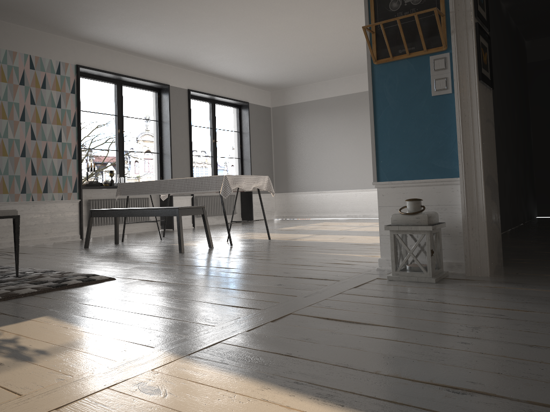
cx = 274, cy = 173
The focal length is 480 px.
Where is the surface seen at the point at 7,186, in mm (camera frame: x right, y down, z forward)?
(-3506, 176, 6223)

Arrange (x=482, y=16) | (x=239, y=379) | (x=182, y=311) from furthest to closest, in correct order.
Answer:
(x=482, y=16) → (x=182, y=311) → (x=239, y=379)

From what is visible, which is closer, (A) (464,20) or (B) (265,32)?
(A) (464,20)

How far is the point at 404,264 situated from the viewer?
9.19ft

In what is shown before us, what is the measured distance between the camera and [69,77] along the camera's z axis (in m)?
7.04

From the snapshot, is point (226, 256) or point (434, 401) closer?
point (434, 401)

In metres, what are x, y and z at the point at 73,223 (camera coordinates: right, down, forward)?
(-2.94, 0.74, 6.95)

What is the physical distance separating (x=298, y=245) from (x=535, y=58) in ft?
19.2

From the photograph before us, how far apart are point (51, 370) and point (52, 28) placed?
6.24 meters

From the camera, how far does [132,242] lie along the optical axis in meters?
6.19

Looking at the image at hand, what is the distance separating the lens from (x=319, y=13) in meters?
6.48

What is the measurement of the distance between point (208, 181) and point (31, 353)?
3698 millimetres

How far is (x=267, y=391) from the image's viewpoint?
4.22ft

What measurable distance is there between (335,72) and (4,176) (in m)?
6.24

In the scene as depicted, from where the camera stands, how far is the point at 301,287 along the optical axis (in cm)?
272

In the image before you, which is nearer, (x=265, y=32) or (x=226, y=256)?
(x=226, y=256)

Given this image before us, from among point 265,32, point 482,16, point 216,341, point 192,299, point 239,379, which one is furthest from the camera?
point 265,32

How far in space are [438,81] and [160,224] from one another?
6.61m

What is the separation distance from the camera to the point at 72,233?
6.93 metres

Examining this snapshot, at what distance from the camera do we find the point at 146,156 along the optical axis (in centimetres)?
4704

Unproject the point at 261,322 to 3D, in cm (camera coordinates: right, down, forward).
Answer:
(-6, 62, 200)

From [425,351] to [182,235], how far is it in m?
3.51

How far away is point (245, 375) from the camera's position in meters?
1.41
